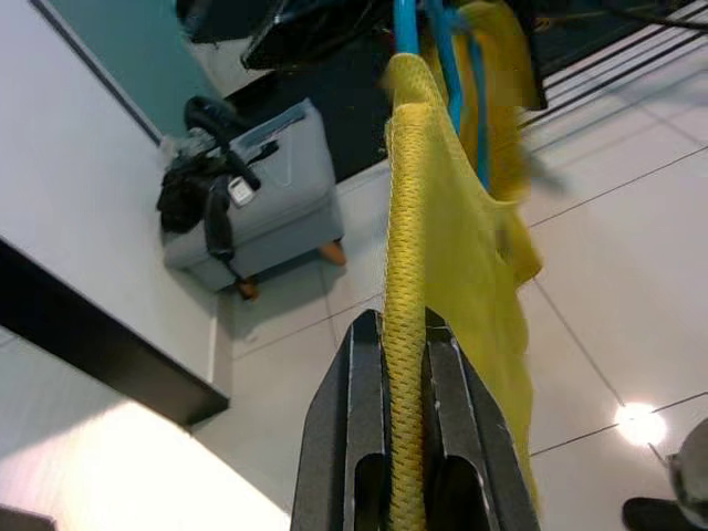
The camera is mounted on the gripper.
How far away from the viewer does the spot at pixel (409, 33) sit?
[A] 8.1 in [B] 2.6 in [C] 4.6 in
[C]
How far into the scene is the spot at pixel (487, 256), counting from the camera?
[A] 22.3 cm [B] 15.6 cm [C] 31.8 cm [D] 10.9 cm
[B]
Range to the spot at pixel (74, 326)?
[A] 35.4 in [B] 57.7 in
[A]
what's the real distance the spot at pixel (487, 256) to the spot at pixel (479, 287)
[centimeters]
1.3 cm.
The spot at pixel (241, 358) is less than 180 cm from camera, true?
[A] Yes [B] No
[A]
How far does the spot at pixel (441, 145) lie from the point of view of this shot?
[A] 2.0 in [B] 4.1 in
[B]
